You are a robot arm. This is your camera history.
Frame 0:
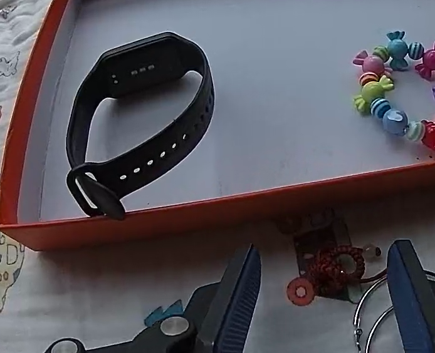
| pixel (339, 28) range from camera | 20.5 cm |
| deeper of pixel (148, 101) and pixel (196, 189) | pixel (148, 101) |
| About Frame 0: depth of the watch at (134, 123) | 18.9 cm |
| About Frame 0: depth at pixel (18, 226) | 13.5 cm |
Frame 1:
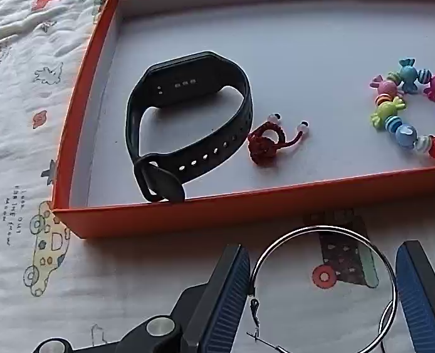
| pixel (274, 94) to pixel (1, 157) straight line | 18.2 cm |
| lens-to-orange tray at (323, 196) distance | 16.2 cm |
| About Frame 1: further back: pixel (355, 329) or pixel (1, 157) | pixel (1, 157) |
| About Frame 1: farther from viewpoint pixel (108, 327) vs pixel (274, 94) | pixel (274, 94) |
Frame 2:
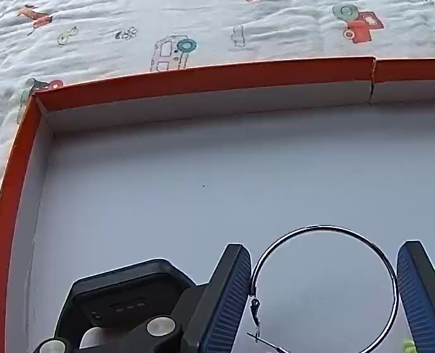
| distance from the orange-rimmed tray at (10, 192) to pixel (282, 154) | 13.5 cm |
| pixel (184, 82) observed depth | 19.0 cm |
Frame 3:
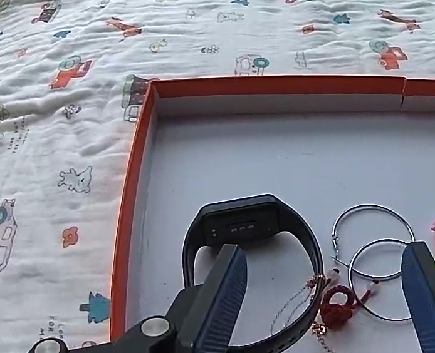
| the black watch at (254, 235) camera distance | 20.2 cm |
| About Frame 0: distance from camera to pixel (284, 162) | 16.8 cm |
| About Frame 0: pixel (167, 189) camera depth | 17.0 cm |
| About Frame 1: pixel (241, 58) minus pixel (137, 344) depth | 16.1 cm |
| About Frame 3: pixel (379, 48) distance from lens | 31.8 cm |
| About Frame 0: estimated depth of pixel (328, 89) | 18.4 cm |
